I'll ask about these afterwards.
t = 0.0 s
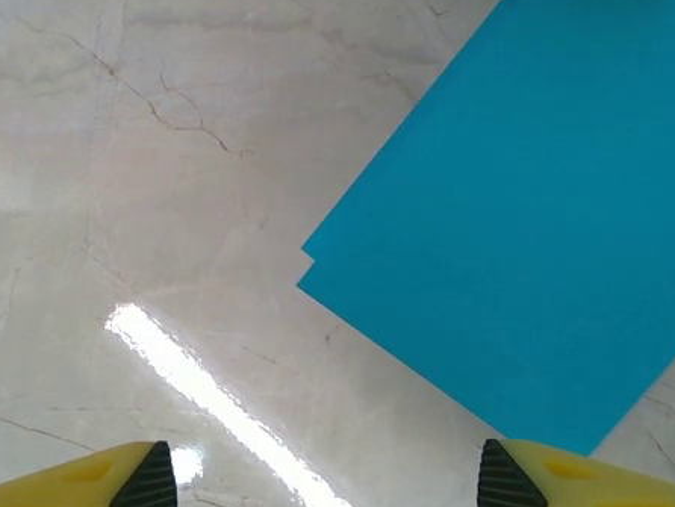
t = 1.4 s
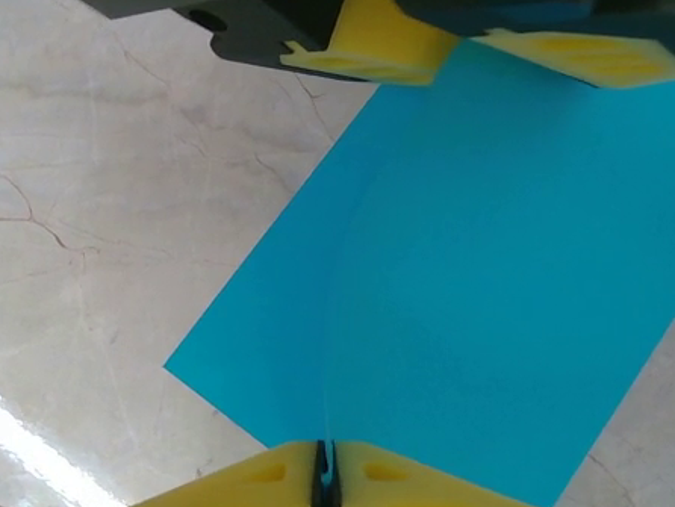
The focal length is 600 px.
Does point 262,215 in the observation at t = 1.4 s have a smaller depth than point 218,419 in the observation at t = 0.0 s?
yes

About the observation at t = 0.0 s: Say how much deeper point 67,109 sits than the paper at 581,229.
roughly 43 mm

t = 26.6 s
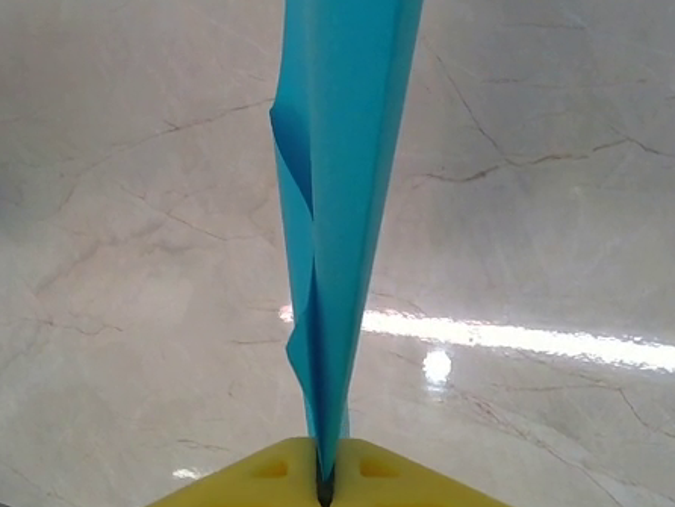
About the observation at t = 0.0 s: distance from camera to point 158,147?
roughly 194 mm

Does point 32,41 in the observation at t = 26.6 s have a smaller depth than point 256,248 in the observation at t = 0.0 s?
no

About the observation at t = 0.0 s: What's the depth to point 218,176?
roughly 188 mm

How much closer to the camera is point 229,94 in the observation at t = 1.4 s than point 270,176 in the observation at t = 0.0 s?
27 mm

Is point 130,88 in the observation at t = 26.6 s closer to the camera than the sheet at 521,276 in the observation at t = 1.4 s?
no

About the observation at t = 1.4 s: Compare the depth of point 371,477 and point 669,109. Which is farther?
point 669,109

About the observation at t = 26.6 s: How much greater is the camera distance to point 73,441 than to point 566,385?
roughly 132 mm

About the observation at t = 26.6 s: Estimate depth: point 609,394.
roughly 213 mm

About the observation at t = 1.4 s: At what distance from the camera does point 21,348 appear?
roughly 148 mm

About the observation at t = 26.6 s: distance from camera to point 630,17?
roughly 173 mm

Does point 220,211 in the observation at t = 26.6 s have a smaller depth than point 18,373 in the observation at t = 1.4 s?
no

